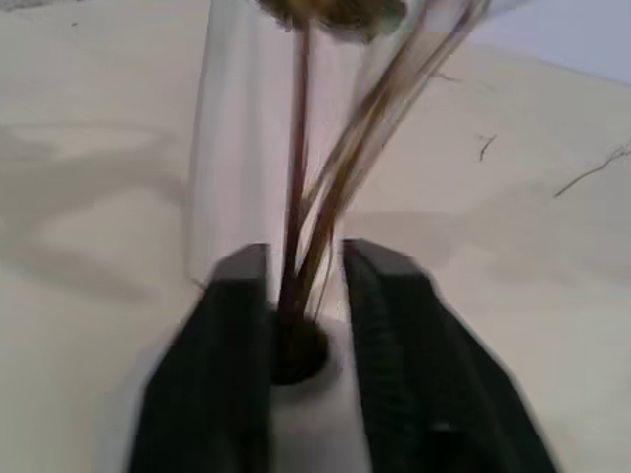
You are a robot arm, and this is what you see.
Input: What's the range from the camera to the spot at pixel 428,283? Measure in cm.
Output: About 8.1 centimeters from the camera.
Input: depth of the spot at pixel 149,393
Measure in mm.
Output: The spot at pixel 149,393 sits about 67 millimeters away.
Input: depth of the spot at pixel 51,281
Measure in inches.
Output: Looks like 10.0 inches.
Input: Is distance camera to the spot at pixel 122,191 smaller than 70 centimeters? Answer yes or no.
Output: Yes.
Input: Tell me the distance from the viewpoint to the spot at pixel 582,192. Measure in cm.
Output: Its depth is about 40.1 centimeters.
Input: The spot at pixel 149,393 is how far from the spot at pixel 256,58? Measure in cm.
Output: Close to 15.8 centimeters.
